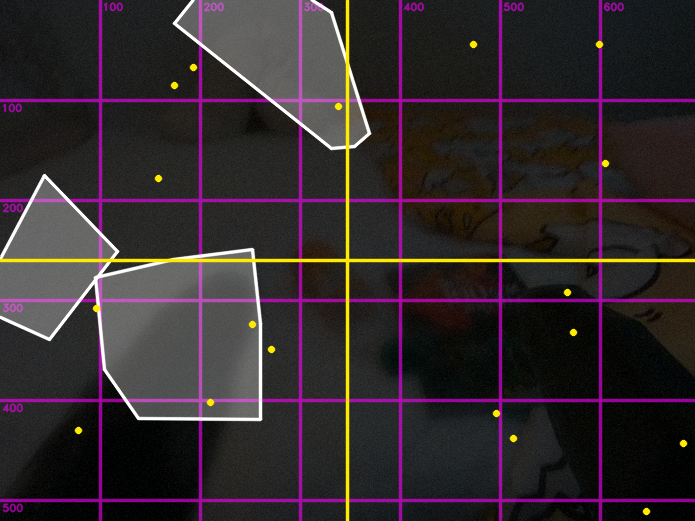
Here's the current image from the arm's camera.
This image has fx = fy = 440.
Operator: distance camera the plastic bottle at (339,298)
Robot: 0.429 meters
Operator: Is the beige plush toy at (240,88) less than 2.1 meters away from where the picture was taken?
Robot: Yes
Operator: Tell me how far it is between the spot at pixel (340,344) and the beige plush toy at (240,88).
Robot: 0.984 meters
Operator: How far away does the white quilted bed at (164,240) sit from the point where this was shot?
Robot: 0.629 meters
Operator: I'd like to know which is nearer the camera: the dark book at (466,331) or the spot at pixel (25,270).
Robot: The dark book at (466,331)
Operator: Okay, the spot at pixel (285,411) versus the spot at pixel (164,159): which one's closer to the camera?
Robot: The spot at pixel (285,411)
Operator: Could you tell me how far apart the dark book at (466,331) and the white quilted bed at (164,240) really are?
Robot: 0.441 meters
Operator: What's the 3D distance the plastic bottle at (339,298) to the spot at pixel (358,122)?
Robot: 0.994 meters
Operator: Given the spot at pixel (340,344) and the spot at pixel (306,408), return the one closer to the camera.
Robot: The spot at pixel (306,408)
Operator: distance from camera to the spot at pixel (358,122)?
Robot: 1.313 meters
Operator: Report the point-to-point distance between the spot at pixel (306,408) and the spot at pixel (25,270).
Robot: 0.435 meters
